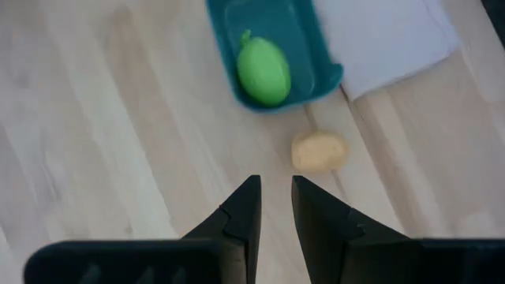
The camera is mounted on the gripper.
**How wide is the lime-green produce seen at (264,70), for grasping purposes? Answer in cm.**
6.6

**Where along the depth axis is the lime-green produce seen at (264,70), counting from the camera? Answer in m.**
0.248

